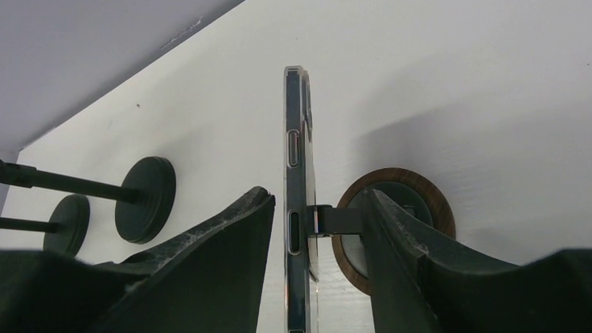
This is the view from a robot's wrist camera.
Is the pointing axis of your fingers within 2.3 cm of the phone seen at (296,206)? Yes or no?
yes
